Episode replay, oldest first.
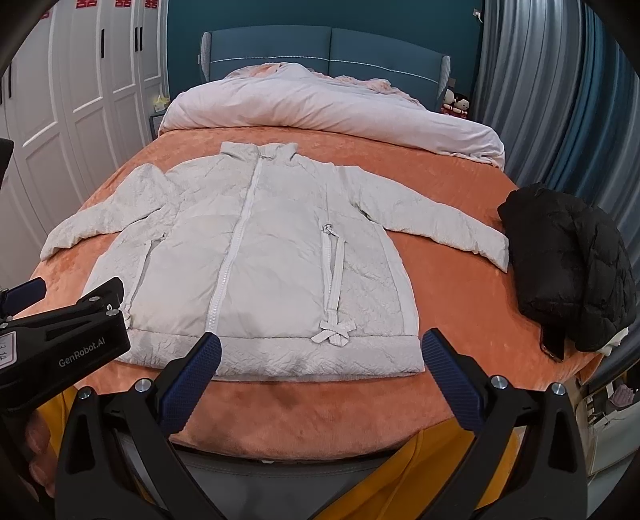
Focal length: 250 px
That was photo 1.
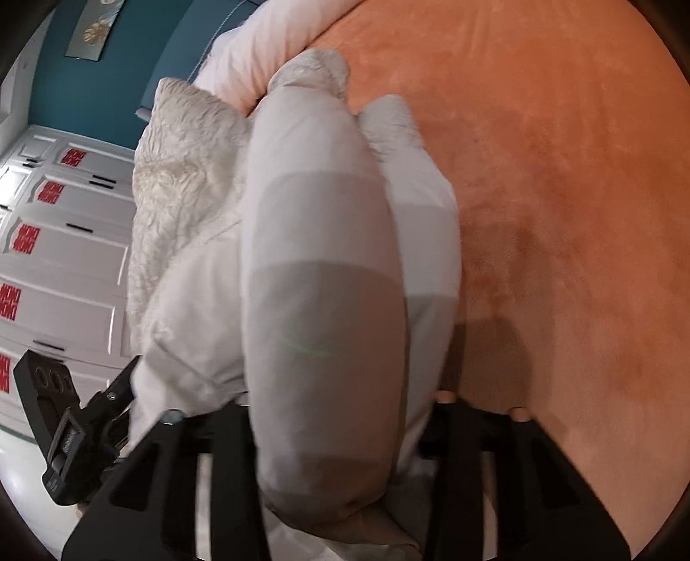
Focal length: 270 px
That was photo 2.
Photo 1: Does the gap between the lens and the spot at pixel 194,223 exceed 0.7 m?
No.

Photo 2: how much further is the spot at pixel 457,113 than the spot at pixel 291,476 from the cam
0.082 m.

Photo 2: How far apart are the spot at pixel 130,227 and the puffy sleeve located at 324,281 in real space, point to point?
1.919 m.

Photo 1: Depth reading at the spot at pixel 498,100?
1.212 m.

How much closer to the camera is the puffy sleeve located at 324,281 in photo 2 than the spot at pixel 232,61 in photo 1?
1.218 m.

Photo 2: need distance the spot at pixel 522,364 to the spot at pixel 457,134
0.129 m.

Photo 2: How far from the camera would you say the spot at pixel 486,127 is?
0.116 m.

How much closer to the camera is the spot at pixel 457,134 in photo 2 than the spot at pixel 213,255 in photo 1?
0.218 m.

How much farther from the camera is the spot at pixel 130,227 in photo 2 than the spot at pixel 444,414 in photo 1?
1.067 m.

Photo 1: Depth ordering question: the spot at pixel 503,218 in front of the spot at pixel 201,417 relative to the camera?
No.

